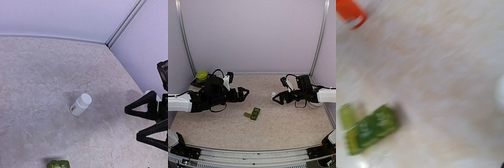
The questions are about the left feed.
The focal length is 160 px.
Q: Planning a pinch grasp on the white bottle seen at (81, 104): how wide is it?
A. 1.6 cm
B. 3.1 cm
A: B
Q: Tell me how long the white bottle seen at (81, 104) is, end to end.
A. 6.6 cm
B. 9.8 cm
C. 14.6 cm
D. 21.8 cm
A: A
